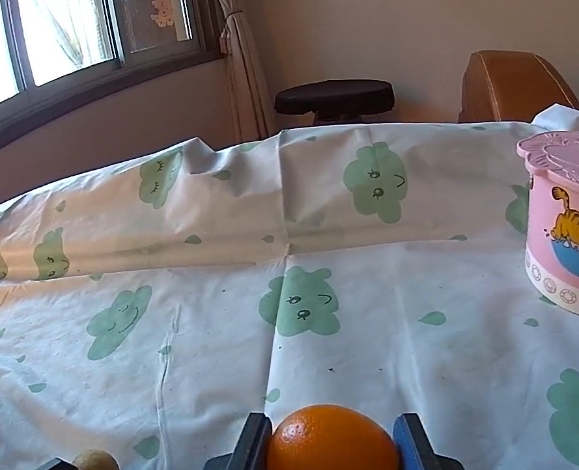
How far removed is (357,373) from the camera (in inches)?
6.77

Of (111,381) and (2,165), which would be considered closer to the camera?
(111,381)

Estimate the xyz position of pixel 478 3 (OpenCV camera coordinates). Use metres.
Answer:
(0.952, -1.331, 1.748)

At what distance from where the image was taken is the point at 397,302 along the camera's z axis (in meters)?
0.212

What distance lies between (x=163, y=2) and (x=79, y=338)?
7.197ft

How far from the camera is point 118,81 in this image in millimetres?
1521

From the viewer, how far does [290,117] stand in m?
2.270

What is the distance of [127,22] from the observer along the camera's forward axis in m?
1.642

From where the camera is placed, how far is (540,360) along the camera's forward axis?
6.18 inches

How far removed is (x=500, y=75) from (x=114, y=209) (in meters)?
1.138

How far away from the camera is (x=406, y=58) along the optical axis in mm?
2075

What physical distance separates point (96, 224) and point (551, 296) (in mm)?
341

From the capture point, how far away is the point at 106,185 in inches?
13.07

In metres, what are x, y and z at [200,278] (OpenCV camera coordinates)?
(-0.061, 0.028, 0.267)

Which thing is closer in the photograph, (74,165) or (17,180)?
(17,180)

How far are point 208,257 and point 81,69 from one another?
158.6cm

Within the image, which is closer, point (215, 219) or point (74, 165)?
point (215, 219)
